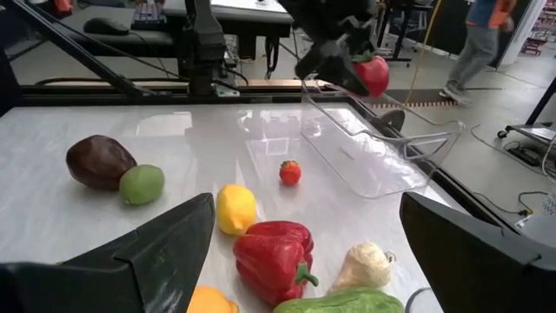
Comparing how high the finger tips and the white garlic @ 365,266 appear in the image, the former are higher.
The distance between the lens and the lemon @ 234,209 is 32.4 centimetres.
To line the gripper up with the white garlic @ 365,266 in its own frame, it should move 7.4 centimetres right and 14.3 centimetres down.
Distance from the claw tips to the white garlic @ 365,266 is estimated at 20.6 centimetres.
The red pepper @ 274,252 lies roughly 15.7 centimetres from the fingertips.
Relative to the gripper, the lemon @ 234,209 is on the left.
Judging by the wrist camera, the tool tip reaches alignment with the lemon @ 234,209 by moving down.
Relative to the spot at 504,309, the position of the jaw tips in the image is higher.
